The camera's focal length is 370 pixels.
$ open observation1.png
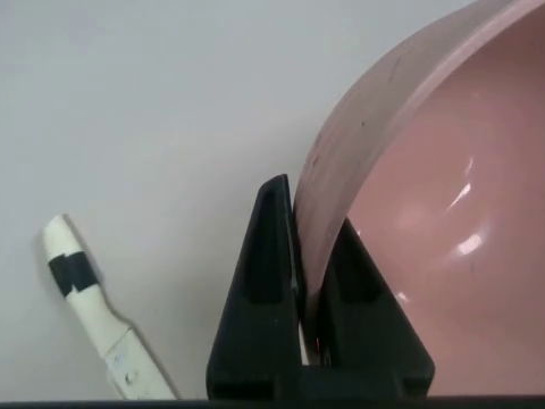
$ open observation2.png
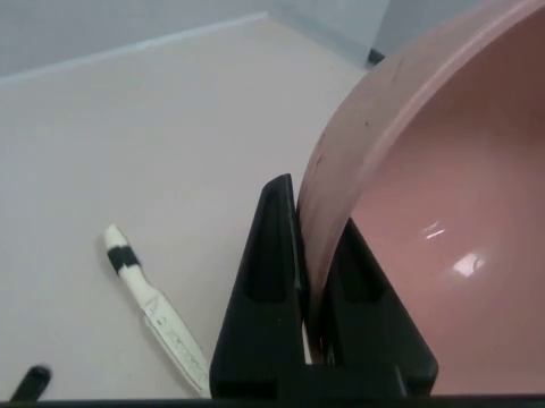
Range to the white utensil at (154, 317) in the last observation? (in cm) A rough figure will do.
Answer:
33
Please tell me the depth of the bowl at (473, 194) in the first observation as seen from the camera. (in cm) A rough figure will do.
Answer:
15
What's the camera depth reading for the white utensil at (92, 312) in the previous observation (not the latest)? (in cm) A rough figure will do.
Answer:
23
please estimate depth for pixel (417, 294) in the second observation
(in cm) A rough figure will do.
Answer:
15
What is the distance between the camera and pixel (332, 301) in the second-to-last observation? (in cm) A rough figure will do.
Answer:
7
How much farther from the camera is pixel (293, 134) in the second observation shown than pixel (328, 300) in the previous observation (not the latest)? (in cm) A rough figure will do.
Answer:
50
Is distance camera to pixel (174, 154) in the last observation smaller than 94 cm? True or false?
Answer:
true
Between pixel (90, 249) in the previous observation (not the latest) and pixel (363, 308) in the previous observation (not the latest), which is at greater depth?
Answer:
pixel (90, 249) in the previous observation (not the latest)
